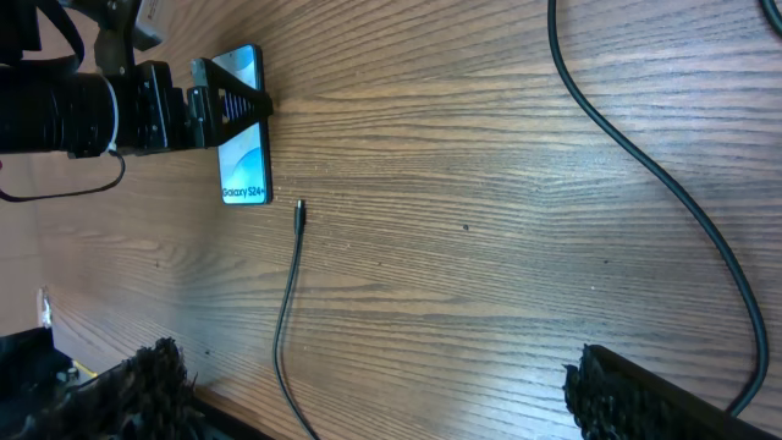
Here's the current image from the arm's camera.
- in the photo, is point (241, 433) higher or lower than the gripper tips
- In the photo, point (241, 433) appears lower than the gripper tips.
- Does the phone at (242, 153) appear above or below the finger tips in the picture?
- In the picture, the phone at (242, 153) is above the finger tips.
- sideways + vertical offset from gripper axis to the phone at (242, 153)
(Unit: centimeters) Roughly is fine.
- Go 15 centimeters to the left and 4 centimeters down.
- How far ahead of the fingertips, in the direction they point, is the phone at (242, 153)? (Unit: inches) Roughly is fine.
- Estimated 13 inches.
